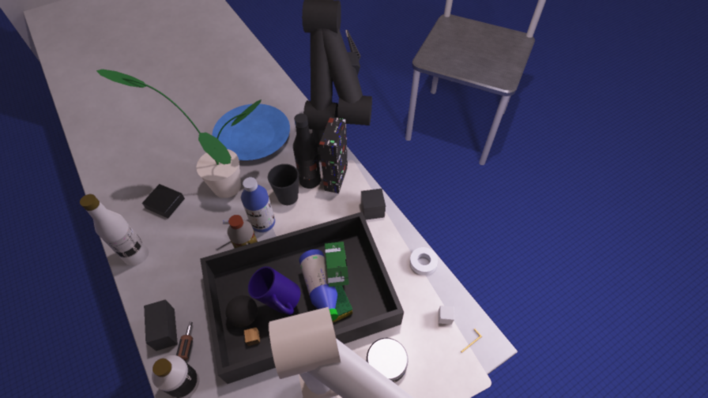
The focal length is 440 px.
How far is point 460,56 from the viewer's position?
73.18 inches

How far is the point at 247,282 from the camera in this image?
1015 mm

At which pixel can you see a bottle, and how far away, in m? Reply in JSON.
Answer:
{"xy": [240, 231], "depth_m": 0.966}

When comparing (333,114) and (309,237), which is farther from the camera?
(333,114)

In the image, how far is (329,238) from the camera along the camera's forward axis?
1.069 m

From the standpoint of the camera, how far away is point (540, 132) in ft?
7.311

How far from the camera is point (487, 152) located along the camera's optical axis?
2.035 meters

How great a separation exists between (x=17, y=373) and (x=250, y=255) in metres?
1.231

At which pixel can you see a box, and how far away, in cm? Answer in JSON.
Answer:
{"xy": [163, 200], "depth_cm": 112.1}

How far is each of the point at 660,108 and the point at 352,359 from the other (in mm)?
2529

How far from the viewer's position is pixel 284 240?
3.300 feet

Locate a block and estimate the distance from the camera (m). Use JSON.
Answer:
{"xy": [160, 325], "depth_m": 0.904}

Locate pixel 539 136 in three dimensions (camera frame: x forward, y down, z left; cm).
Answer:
(221.3, -31.7, -93.4)

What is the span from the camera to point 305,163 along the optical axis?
1.086 metres

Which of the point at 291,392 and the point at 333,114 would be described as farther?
the point at 333,114

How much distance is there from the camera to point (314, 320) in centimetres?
47.4

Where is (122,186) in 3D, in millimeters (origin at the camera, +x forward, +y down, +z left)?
(1182, -33, 622)

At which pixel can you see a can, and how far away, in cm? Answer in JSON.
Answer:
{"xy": [388, 358], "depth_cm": 88.3}

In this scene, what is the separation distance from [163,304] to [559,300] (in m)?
1.449

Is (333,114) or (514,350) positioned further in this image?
(333,114)

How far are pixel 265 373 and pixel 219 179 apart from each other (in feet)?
1.520
